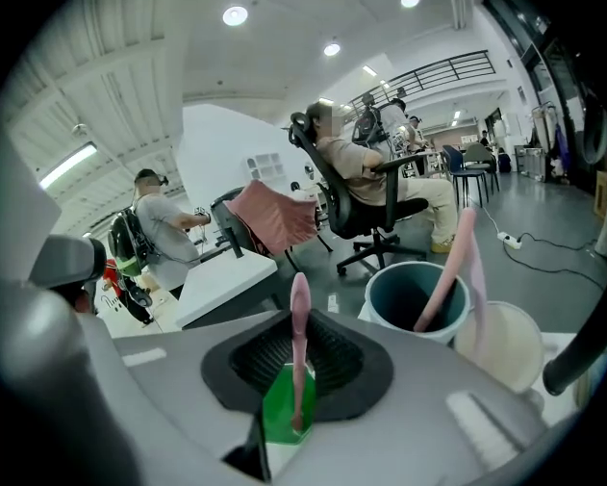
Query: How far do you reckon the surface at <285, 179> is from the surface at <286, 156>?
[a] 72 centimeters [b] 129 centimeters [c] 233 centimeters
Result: a
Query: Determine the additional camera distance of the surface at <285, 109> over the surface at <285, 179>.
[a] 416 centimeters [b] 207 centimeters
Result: b
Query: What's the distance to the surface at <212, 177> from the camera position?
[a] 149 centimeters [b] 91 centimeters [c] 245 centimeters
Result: c
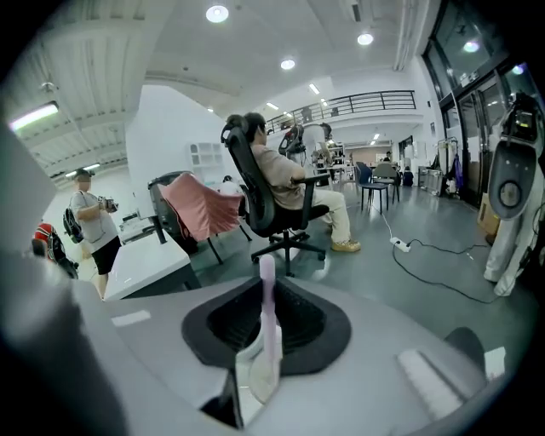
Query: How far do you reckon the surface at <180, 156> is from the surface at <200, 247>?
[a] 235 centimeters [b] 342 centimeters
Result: a
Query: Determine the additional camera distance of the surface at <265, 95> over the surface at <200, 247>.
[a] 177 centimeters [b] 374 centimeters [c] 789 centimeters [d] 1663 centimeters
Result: b
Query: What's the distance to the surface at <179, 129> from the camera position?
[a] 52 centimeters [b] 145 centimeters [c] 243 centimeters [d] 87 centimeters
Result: c
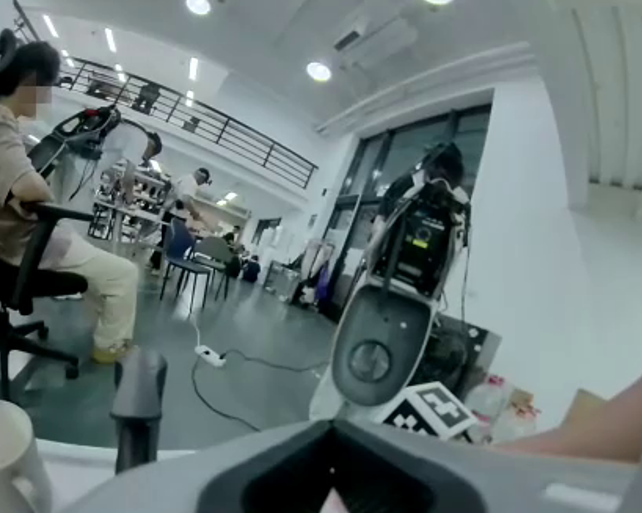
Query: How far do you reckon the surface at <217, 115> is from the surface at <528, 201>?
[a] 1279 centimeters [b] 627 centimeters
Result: b
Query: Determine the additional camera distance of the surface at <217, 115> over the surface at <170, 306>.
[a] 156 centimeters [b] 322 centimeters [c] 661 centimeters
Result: b
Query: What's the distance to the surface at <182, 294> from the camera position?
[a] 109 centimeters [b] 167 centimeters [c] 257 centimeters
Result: c
